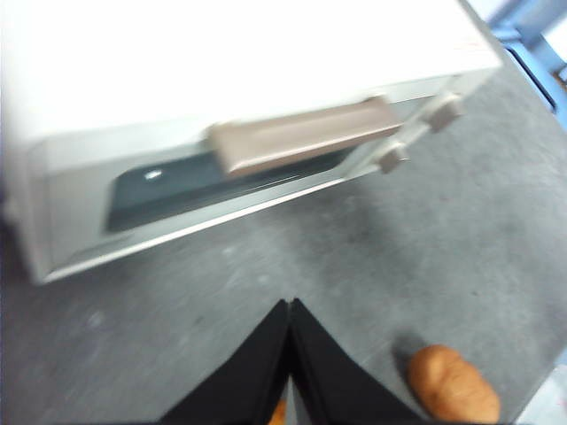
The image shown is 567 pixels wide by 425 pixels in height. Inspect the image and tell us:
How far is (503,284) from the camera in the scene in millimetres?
544

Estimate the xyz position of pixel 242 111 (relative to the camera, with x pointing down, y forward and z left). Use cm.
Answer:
(-5.2, 20.6, 2.5)

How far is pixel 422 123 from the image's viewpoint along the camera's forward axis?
0.390m

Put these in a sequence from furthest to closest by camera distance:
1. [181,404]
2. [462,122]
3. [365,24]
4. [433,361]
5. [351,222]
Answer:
1. [462,122]
2. [351,222]
3. [433,361]
4. [365,24]
5. [181,404]

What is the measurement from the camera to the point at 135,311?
332 mm

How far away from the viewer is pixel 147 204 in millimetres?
263

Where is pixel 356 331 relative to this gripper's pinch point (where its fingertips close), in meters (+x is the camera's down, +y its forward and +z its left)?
(0.092, 0.291, -0.067)

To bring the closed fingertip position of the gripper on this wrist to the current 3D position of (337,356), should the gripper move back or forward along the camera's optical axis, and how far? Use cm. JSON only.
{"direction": "back", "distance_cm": 3.9}

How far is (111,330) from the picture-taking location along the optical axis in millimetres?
318

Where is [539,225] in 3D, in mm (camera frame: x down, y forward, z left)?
(20, 645, -398)

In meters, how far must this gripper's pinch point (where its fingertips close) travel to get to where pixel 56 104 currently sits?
0.124

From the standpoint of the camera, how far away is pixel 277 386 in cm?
9.5

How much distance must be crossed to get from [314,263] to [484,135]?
1.461 ft

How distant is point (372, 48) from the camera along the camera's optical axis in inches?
10.67

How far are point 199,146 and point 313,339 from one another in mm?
155

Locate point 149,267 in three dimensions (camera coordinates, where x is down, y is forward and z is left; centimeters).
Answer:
(4.8, 35.2, 12.3)

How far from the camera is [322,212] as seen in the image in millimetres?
465

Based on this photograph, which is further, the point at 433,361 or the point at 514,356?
the point at 514,356

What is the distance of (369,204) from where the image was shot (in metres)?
0.504

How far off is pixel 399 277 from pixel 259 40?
13.07 inches

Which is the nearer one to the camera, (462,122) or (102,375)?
(102,375)

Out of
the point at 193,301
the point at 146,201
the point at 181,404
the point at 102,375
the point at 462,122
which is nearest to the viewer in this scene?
the point at 181,404

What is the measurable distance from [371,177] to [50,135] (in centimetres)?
42.0

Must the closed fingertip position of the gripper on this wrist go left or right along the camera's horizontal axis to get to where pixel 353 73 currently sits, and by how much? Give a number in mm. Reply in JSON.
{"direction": "right", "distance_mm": 38}

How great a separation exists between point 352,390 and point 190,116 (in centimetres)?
15.1

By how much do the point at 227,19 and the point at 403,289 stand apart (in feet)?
1.157

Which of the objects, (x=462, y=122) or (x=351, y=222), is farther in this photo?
(x=462, y=122)
